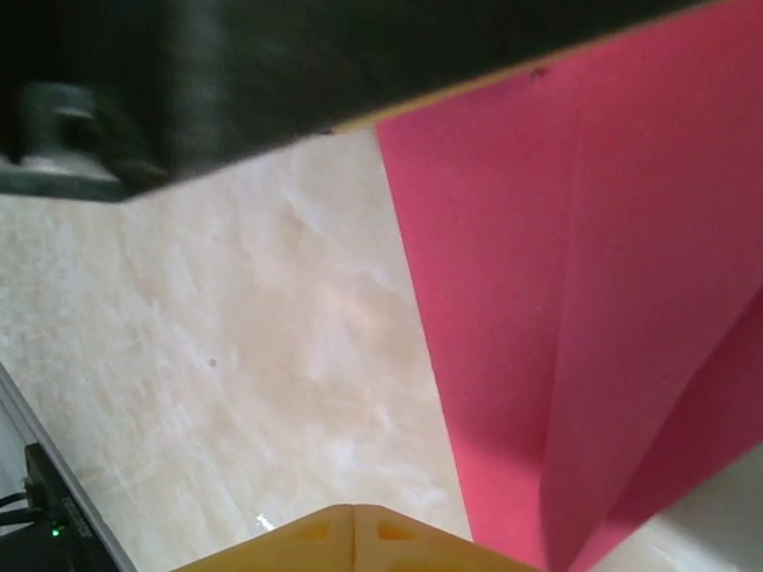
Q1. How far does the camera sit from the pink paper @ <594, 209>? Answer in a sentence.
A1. The camera sees the pink paper @ <594, 209> at a depth of 9 centimeters.

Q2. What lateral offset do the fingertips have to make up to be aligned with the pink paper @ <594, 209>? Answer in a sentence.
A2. The side-to-side move that centers the gripper on the pink paper @ <594, 209> is 4 centimeters to the right.

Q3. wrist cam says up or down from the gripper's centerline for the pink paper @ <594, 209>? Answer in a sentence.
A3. In my own camera frame, to point at the pink paper @ <594, 209> I have to go up.

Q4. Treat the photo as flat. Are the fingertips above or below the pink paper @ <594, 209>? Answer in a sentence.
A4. In the photo, the fingertips are below the pink paper @ <594, 209>.

